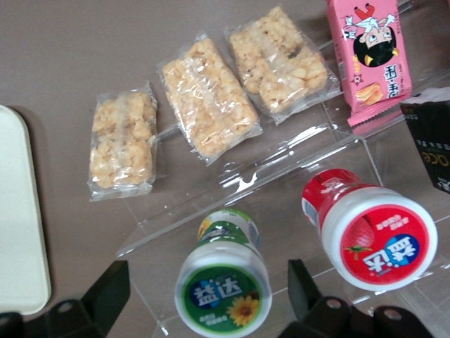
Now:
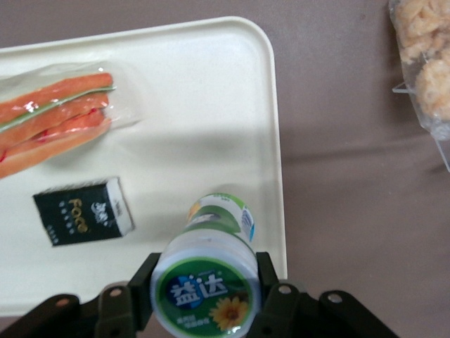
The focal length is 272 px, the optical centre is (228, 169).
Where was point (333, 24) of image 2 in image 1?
[70, 113]
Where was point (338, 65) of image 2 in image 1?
[76, 140]
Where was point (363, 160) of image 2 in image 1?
[100, 208]
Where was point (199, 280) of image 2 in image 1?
moved
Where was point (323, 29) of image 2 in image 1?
[64, 115]
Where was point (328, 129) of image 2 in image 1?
[74, 183]
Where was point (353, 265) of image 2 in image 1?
hidden
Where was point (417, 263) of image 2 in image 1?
[150, 290]
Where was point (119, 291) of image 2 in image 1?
on the gripper
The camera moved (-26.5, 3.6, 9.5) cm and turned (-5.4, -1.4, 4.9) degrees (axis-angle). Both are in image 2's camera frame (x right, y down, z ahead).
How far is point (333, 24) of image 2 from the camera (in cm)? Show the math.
Match in image 1: (70, 113)
Lens distortion: small
Corrected for the turn = (70, 113) rotated by (5.4, 1.4, -4.9) degrees = (70, 100)
Parallax in x = 70 - 333 = -263 px
Pixels from centre = 70 - 228 = -158 px
Depth = (focal length * move right - pixels from centre * move ahead) / parallax = (272 * (-26.5) - (-158) * 9.5) / (-263) = (-7208 - (-1501)) / (-263) = -5707 / (-263) = 21.7 cm
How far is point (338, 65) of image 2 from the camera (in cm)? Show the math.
Match in image 1: (76, 140)
Lens distortion: small
Corrected for the turn = (76, 140) rotated by (5.4, 1.4, -4.9) degrees = (80, 127)
Parallax in x = 80 - 338 = -258 px
Pixels from centre = 80 - 228 = -148 px
Depth = (focal length * move right - pixels from centre * move ahead) / parallax = (272 * (-26.5) - (-148) * 9.5) / (-258) = (-7208 - (-1406)) / (-258) = -5802 / (-258) = 22.5 cm
